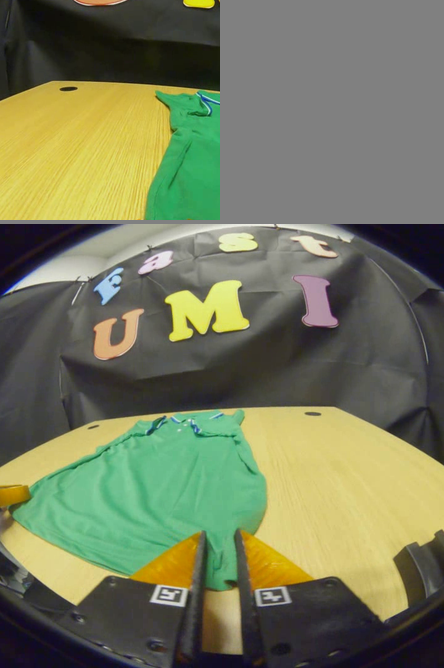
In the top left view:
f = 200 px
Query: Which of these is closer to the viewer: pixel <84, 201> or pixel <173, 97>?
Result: Pixel <84, 201>
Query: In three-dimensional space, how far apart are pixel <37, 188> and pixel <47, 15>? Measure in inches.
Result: 30.9 inches
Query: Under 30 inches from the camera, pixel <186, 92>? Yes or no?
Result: Yes
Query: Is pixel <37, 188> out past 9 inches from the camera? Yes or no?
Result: No
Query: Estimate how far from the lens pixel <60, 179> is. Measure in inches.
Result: 7.6 inches
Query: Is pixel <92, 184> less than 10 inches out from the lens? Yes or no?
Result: Yes
